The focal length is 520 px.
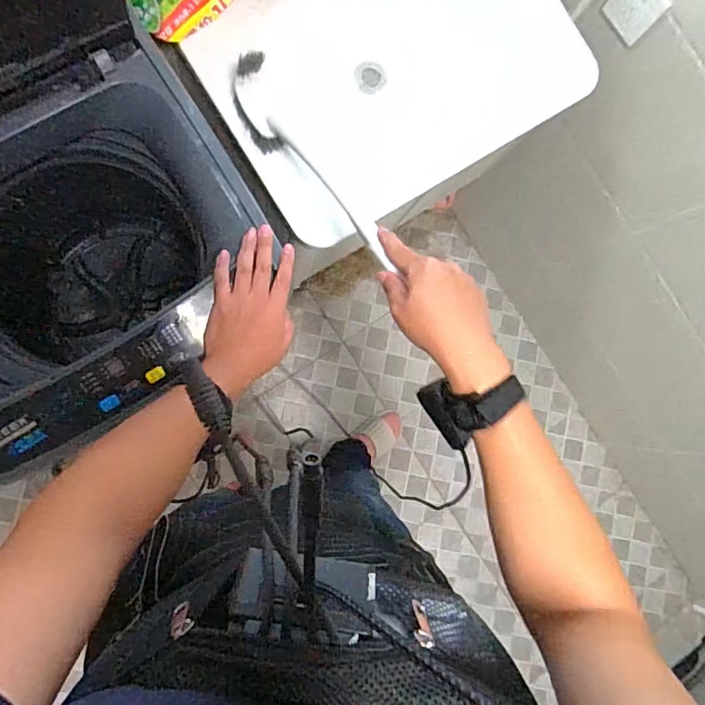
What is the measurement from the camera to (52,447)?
608 millimetres

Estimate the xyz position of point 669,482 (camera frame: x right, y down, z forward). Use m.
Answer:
(0.971, 0.404, 1.671)

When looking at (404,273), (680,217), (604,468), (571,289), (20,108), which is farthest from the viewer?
(604,468)

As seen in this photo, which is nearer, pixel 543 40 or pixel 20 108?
pixel 20 108

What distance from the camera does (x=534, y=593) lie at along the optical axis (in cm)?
44.0

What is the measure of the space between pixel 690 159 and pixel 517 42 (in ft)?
1.441

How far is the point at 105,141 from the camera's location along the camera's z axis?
2.431 feet

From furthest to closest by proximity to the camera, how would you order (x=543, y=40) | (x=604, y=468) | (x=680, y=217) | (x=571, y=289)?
(x=604, y=468)
(x=571, y=289)
(x=680, y=217)
(x=543, y=40)

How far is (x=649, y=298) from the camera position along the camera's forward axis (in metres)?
1.395

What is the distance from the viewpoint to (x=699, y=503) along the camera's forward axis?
5.290 ft

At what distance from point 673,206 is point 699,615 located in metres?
1.418

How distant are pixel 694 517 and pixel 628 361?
0.540 metres

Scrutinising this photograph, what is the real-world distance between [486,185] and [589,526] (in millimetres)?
1328

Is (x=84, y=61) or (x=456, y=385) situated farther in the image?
(x=84, y=61)

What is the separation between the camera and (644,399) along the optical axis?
158.6 cm

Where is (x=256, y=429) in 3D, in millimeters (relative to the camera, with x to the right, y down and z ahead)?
(-139, 111, 731)

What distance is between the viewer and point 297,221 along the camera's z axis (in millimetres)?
795

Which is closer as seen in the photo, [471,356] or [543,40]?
[471,356]

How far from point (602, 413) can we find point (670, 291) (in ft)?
1.853

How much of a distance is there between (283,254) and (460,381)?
1.051 ft

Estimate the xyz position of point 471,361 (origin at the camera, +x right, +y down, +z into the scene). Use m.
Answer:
(0.107, 0.009, 0.483)

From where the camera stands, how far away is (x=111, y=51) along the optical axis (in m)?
0.635

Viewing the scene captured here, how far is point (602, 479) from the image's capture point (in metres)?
1.823
